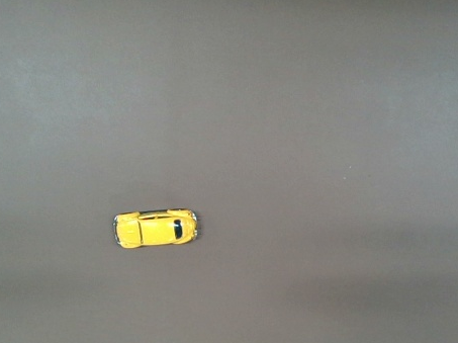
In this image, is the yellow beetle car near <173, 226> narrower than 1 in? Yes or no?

no

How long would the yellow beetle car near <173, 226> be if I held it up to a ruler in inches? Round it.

approximately 4 in

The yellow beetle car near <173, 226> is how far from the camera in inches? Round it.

approximately 20 in

